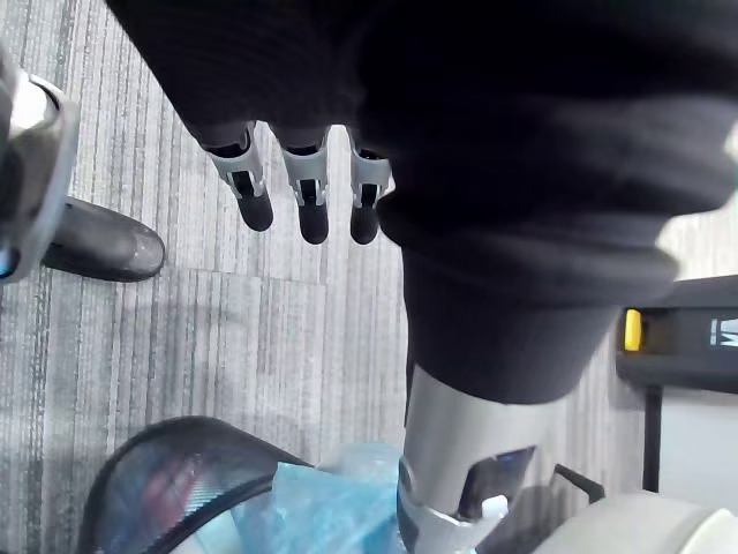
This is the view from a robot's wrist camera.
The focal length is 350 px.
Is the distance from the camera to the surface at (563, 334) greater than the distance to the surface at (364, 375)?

No.

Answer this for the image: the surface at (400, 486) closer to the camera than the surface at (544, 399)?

No.

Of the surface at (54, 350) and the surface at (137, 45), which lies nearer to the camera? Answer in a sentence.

That's the surface at (137, 45).

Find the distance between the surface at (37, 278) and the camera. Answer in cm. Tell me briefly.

Somewhere near 34.9 cm.

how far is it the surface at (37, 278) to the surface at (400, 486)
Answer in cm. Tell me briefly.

Best guess: 43.5 cm.

